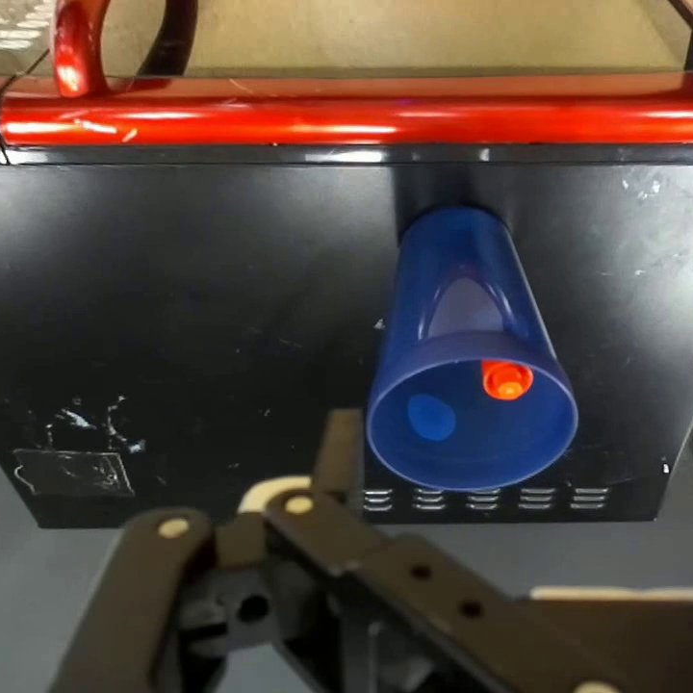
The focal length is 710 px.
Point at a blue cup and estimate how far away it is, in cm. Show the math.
Location: (471, 407)
Endpoints: (401, 247), (499, 486)
Size in pixels = √((499 − 401)² + (486 − 247)²) = 258 px
Physical size ≈ 12.2 cm
Depth = focal length × physical size / size in pixels = 710 × 12.2 / 258 = 33.6 cm
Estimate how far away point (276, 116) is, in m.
0.321
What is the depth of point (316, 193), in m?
0.344
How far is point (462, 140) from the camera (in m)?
0.326
